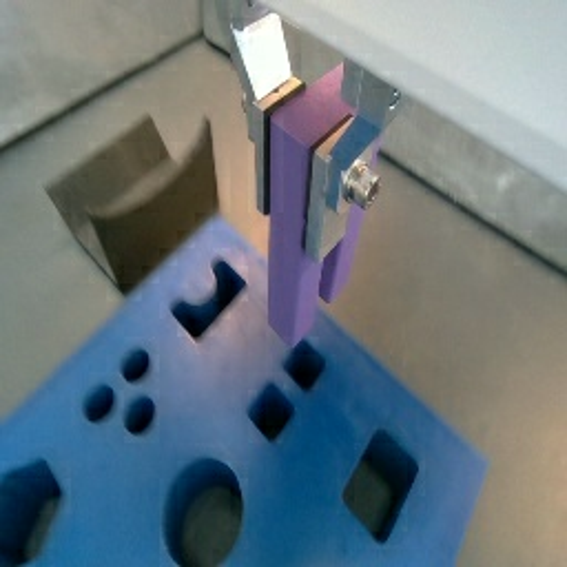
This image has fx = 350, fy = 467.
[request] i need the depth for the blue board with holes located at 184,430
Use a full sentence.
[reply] In camera coordinates, the blue board with holes located at 184,430 has a depth of 202mm.
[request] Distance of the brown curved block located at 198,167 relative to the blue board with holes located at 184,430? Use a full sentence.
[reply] The brown curved block located at 198,167 lies at a distance from the blue board with holes located at 184,430 of about 183mm.
